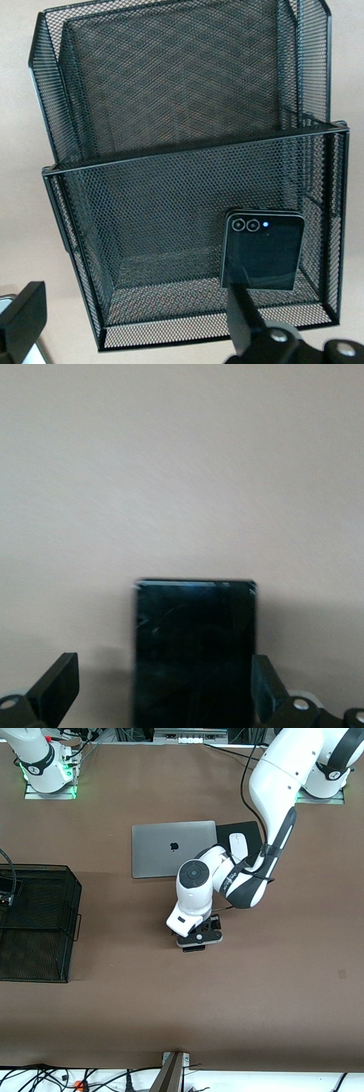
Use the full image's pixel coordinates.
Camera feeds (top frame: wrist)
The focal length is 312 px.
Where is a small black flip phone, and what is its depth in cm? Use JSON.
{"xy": [263, 249], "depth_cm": 29.0}
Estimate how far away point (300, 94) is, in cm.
31.7
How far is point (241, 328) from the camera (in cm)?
12.3
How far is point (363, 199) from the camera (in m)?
0.43
